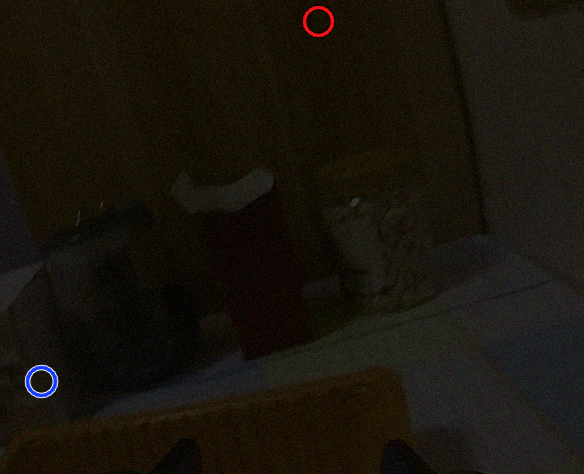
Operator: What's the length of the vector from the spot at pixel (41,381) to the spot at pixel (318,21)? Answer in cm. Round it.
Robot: Roughly 46 cm
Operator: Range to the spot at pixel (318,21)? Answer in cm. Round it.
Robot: Roughly 54 cm
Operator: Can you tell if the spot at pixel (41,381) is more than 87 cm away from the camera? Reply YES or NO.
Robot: NO
